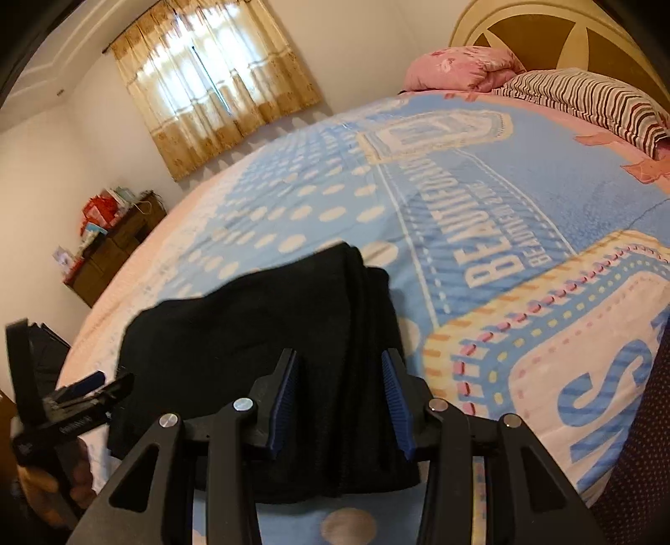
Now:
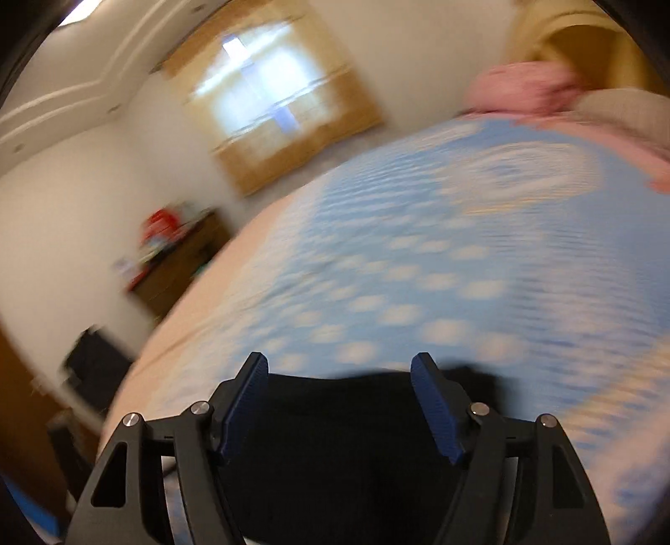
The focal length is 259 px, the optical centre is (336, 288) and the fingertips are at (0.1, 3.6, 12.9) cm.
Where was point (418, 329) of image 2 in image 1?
[302, 252]
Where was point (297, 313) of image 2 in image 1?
[208, 260]
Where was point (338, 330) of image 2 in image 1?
[237, 265]
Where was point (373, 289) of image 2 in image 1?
[273, 230]
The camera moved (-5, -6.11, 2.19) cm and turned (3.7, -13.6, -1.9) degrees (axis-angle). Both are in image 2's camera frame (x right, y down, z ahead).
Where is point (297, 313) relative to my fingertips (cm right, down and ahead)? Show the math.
Match in image 1: (208, 260)
Lens distortion: too large to triangulate
Estimated depth ≈ 38.7 cm
Right of the camera ≈ -6.0 cm
Down from the camera ≈ 3.8 cm
Offset = (right, down, depth) − fingertips = (-6.0, 3.8, 38.7) − (0.1, 3.6, 12.9) = (-6.1, 0.2, 25.8) cm
If I closed now, would that point be between the fingertips? no
